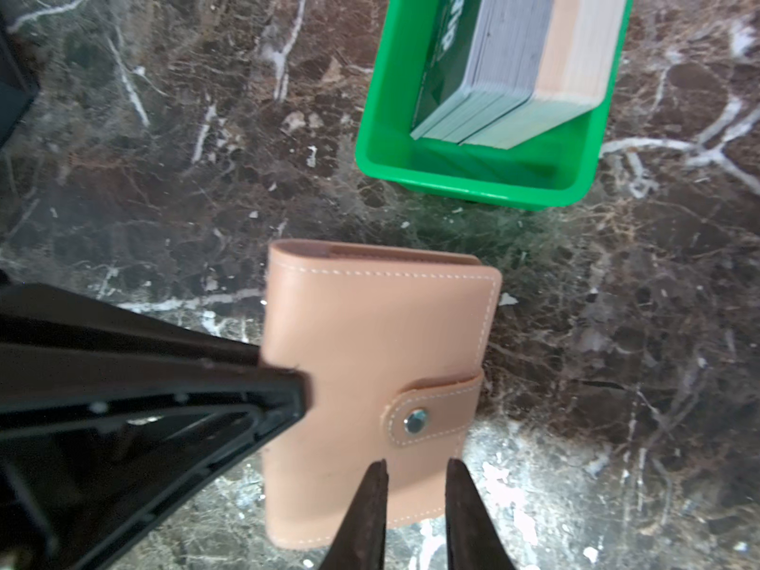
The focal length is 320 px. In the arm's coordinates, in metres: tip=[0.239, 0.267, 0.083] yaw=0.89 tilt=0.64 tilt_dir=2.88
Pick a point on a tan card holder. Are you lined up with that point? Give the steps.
Tan card holder: at (377, 317)
Spot straight below the gripper: (430, 448)
Error right in the picture ≈ -0.010 m
Error up in the picture ≈ 0.044 m
Picture right, in the arm's axes = (cos(yaw), sin(yaw)) = (cos(0.89), sin(0.89)) = (0.629, 0.777)
Picture up, in the arm's axes = (-sin(yaw), cos(yaw)) = (-0.777, 0.629)
Move = error right × picture right + error up × picture up = -0.010 × (0.629, 0.777) + 0.044 × (-0.777, 0.629) = (-0.040, 0.020) m
New position = tip + move = (0.239, 0.267) + (-0.040, 0.020) = (0.199, 0.287) m
Distance to move = √((-0.040)² + 0.020²) = 0.045 m
Lined up (within 0.02 m)? 0.045 ≥ 0.02, so no
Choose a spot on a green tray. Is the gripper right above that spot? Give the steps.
Green tray: at (538, 175)
Spot straight below the gripper: (430, 448)
Error right in the picture ≈ 0.046 m
Error up in the picture ≈ 0.111 m
Picture right, in the arm's axes = (cos(yaw), sin(yaw)) = (cos(0.89), sin(0.89)) = (0.629, 0.777)
Picture up, in the arm's axes = (-sin(yaw), cos(yaw)) = (-0.777, 0.629)
Move = error right × picture right + error up × picture up = 0.046 × (0.629, 0.777) + 0.111 × (-0.777, 0.629) = (-0.057, 0.106) m
New position = tip + move = (0.239, 0.267) + (-0.057, 0.106) = (0.182, 0.373) m
Distance to move = √((-0.057)² + 0.106²) = 0.120 m
Lined up (within 0.02 m)? 0.120 ≥ 0.02, so no
